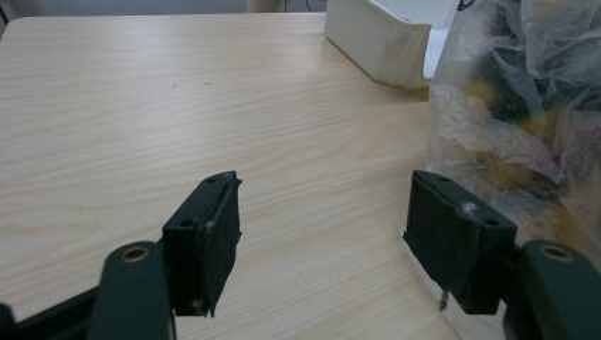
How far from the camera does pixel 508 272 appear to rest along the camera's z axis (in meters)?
0.07

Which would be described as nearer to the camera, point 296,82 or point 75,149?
point 75,149

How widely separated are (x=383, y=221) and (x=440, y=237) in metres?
0.14

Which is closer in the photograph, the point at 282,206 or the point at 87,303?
the point at 87,303

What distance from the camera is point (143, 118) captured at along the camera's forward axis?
0.27 metres

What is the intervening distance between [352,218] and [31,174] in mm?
221

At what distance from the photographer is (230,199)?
0.293 ft

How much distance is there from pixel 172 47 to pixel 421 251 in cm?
37.7

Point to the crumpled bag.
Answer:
[516, 106]

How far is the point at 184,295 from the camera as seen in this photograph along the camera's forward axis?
7.1 cm

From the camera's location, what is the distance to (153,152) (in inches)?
9.37

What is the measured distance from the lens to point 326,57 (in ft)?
1.36

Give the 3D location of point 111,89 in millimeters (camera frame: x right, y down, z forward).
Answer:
(-179, -76, 288)

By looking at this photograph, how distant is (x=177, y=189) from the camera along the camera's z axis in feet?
0.71

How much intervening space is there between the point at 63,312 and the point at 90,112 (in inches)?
9.98

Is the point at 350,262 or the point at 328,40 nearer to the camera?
the point at 350,262

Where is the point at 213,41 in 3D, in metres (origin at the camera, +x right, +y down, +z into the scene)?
(-0.113, -0.166, 0.396)

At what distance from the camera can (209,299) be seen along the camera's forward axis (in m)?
0.07
